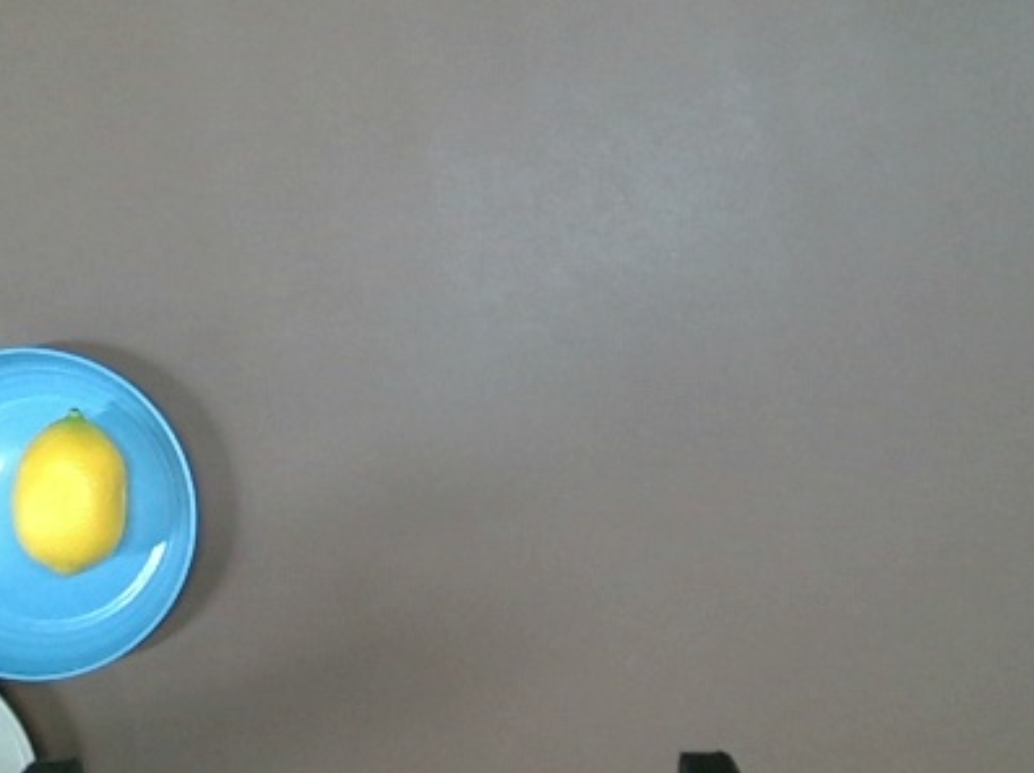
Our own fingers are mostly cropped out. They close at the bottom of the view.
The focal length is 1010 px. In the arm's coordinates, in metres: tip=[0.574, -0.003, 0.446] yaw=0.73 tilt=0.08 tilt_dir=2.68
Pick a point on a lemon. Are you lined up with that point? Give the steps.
Lemon: at (71, 474)
Going straight down, the gripper lands at: (448, 468)
Offset right in the picture ≈ -0.206 m
Offset up in the picture ≈ 0.005 m
Picture right, in the arm's axes = (cos(yaw), sin(yaw)) = (cos(0.73), sin(0.73)) = (0.745, 0.667)
Picture up, in the arm's axes = (-sin(yaw), cos(yaw)) = (-0.667, 0.745)
Move = offset right × picture right + offset up × picture up = -0.206 × (0.745, 0.667) + 0.005 × (-0.667, 0.745) = (-0.157, -0.134) m
Goal = tip + move = (0.574, -0.003) + (-0.157, -0.134) = (0.417, -0.137) m
Distance to move = √((-0.157)² + (-0.134)²) = 0.206 m
Lined up (within 0.02 m)? 0.206 ≥ 0.02, so no
